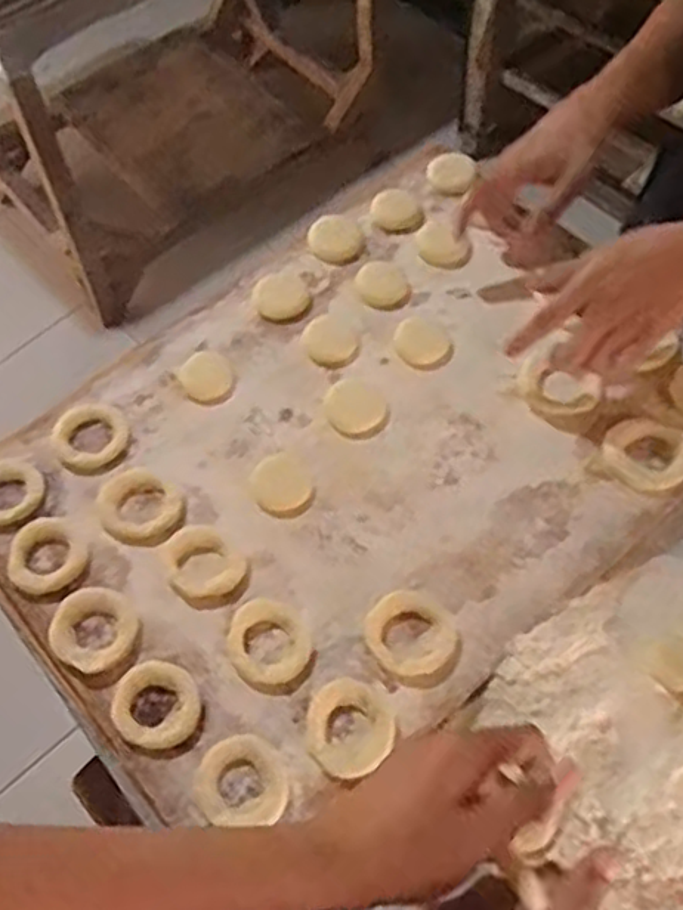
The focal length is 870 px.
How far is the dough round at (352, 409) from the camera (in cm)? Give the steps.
Edge pixels: (324, 409), (388, 410)
Actual size ~ 5.6 cm
Size in the image = sqrt((388 - 324)**2 + (410 - 409)**2) = 64 px
Distance from the camera = focal length * actual size / size in the image = 870 * 5.6 / 64 = 76.1 cm
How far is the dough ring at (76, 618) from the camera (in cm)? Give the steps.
Edge pixels: (48, 631), (140, 631)
Actual size ~ 7.0 cm
Size in the image = 140 - 48 = 92 px
Distance from the camera = focal length * actual size / size in the image = 870 * 7.0 / 92 = 66.2 cm
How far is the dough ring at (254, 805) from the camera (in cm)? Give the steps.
Edge pixels: (193, 781), (289, 781)
Actual size ~ 6.8 cm
Size in the image = 289 - 193 = 96 px
Distance from the camera = focal length * actual size / size in the image = 870 * 6.8 / 96 = 61.6 cm
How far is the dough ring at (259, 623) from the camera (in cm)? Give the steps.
Edge pixels: (269, 599), (269, 693)
Actual size ~ 7.1 cm
Size in the image = 693 - 599 = 94 px
Distance from the camera = focal length * actual size / size in the image = 870 * 7.1 / 94 = 65.7 cm
